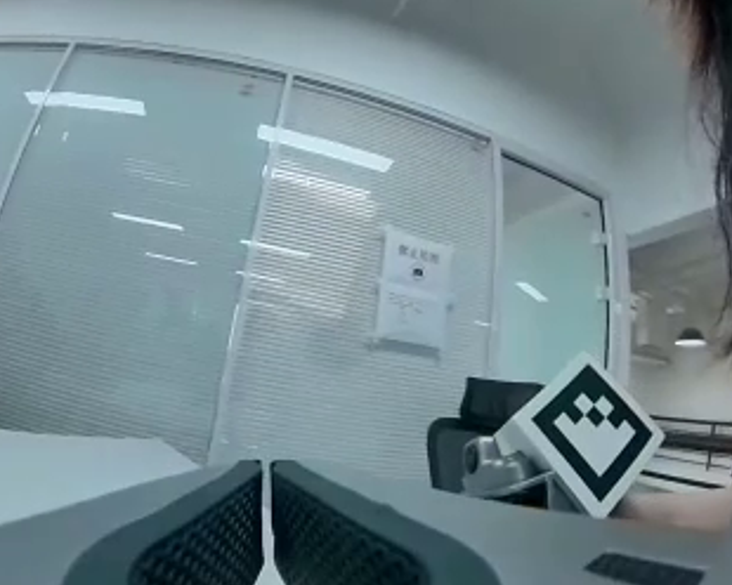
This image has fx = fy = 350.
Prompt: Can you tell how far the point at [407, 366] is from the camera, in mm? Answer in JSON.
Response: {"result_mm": 1447}

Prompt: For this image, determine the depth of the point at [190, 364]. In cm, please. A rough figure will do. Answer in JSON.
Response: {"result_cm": 113}

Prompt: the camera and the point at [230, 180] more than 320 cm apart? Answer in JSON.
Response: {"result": false}

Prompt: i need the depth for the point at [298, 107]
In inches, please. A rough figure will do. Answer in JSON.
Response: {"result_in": 58}

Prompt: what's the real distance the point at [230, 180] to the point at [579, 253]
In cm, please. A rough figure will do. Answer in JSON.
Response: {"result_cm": 190}

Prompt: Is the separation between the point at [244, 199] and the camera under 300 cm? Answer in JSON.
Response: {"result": true}

